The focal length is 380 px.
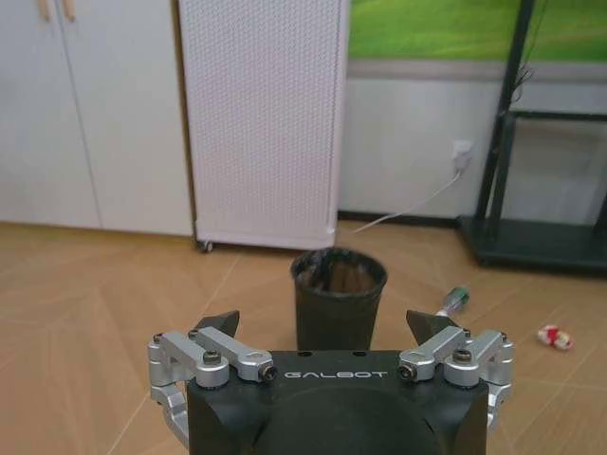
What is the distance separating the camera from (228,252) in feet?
5.136

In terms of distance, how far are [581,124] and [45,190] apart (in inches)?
90.13

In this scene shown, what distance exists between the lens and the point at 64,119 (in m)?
1.389

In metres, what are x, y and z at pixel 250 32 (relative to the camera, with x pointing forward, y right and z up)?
(1.205, -0.175, 0.655)

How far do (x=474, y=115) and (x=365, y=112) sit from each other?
0.484 m

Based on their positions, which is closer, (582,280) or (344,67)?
(344,67)

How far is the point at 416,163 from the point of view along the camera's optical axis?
1781 millimetres

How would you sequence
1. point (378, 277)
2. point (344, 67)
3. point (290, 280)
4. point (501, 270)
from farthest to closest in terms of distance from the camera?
point (501, 270), point (290, 280), point (344, 67), point (378, 277)

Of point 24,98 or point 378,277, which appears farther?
point 24,98

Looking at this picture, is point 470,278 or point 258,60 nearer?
point 258,60

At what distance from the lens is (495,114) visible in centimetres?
164.6

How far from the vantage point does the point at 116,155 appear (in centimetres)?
142.5

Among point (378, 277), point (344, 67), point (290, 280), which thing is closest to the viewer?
point (378, 277)

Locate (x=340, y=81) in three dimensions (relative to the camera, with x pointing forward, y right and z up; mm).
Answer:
(1237, 120, 509)

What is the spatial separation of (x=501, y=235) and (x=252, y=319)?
1137 millimetres

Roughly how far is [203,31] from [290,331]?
1.004 m

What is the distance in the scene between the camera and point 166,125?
1.355 metres

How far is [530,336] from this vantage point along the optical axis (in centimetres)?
112.7

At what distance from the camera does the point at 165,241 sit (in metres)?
1.641

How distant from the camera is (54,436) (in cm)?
77.8

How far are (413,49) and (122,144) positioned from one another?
125.5cm

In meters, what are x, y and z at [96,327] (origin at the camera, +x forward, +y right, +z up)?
(1.101, -0.618, -0.278)

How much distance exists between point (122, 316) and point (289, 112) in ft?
2.815
